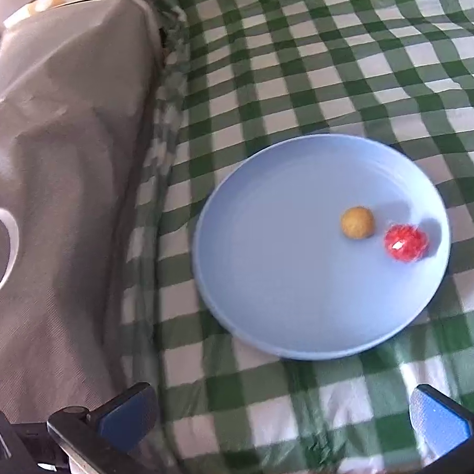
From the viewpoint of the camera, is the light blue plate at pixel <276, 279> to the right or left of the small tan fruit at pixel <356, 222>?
left
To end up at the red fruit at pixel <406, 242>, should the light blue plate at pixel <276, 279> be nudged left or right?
right
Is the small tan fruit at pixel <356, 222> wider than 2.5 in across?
no
